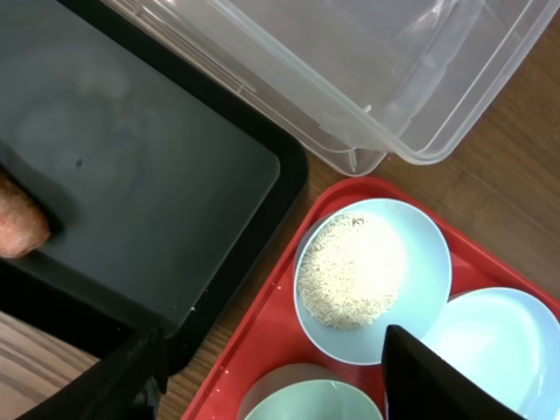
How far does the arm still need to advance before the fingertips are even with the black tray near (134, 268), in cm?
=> 15.5 cm
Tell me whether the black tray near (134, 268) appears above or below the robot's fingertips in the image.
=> above
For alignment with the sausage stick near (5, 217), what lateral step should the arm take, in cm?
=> left 16.0 cm
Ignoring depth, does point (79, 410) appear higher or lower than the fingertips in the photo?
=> lower
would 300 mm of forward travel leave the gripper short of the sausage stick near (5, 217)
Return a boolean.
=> false
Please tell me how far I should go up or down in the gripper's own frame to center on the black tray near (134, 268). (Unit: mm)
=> down 85 mm
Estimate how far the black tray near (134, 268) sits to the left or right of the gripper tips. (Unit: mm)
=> left 102 mm
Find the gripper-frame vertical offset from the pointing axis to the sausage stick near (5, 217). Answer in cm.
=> down 2.9 cm
